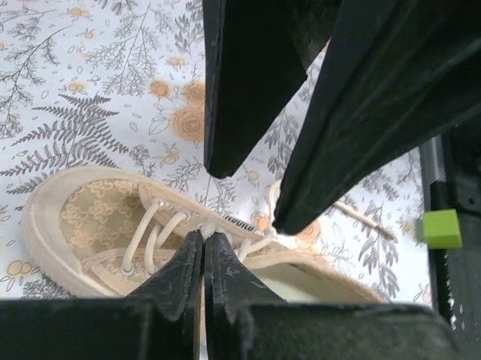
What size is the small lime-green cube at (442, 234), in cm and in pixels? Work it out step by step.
Actual size ≈ 3.4 cm
Endpoints: (439, 210), (444, 248)
Size in the image = √((444 − 439)² + (248 − 210)²) = 38 px
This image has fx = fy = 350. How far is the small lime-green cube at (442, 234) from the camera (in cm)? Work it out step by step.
Distance = focal length × actual size ÷ size in the image = 350 × 3.4 ÷ 38 = 31.3 cm
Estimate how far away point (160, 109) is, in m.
0.342
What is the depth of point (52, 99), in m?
0.329
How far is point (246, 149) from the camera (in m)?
0.131
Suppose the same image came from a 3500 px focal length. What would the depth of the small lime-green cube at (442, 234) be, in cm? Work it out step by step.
Distance = focal length × actual size ÷ size in the image = 3500 × 3.4 ÷ 38 = 313.2 cm
